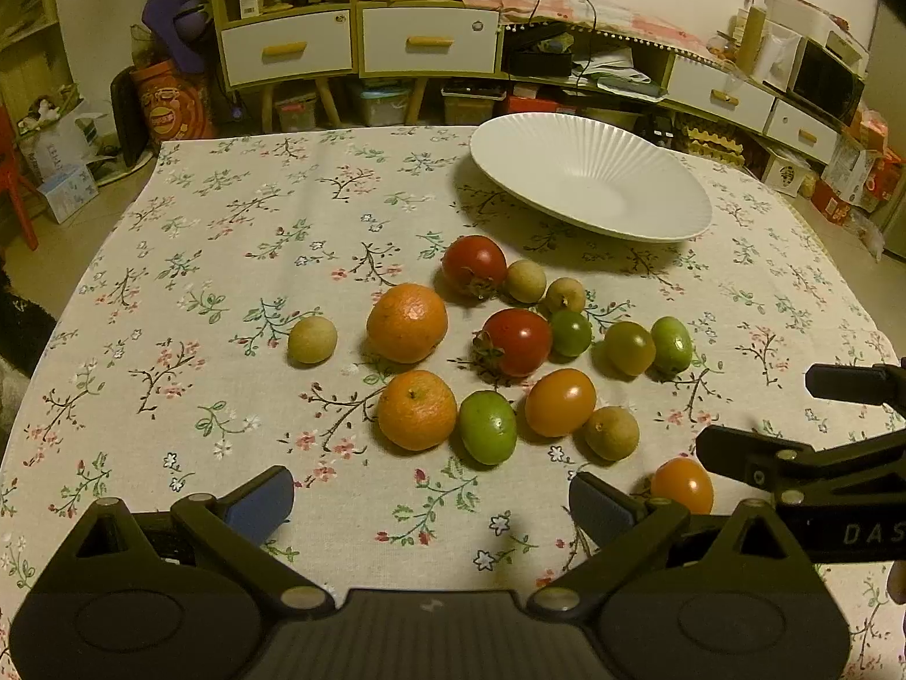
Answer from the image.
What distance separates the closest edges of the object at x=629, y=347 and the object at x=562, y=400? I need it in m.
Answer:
roughly 0.03 m
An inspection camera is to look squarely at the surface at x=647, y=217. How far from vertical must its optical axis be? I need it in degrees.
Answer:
roughly 23°
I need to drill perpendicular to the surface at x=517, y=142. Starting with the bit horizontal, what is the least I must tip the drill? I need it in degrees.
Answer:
roughly 60°
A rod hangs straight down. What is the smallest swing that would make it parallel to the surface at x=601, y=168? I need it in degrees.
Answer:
roughly 64°
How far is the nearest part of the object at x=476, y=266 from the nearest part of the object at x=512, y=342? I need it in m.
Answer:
roughly 0.03 m
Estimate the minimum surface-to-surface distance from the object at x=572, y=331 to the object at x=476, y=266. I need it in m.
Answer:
roughly 0.04 m
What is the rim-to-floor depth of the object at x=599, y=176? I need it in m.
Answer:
roughly 0.04 m
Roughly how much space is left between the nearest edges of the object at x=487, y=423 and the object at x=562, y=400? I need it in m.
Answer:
roughly 0.01 m
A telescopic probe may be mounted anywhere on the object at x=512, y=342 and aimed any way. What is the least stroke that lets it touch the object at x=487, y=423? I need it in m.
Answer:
roughly 0.02 m
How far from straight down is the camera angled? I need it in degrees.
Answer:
roughly 39°
